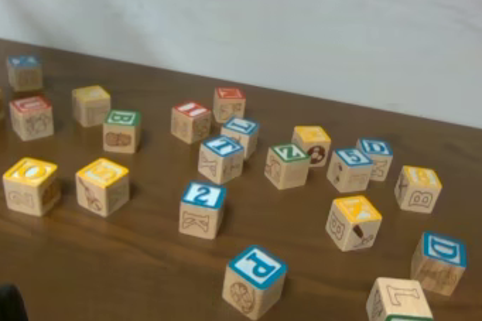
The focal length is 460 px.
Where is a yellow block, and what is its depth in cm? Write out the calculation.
Position in the image: (33, 171)
Edges: (11, 167), (49, 176)
Apparent size = √((49 − 11)² + (176 − 167)²) = 39 px
True size ≈ 3.1 cm
Depth = focal length × true size ÷ apparent size = 460 × 3.1 ÷ 39 = 36.6 cm
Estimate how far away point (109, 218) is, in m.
0.363
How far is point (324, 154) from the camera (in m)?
0.465
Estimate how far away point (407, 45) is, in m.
0.576
